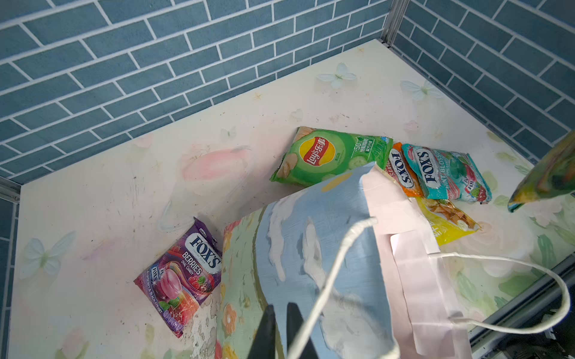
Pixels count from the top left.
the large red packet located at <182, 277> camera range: 36.6 cm
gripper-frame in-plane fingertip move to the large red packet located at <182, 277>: Left: 17.8 cm; down: 20.6 cm
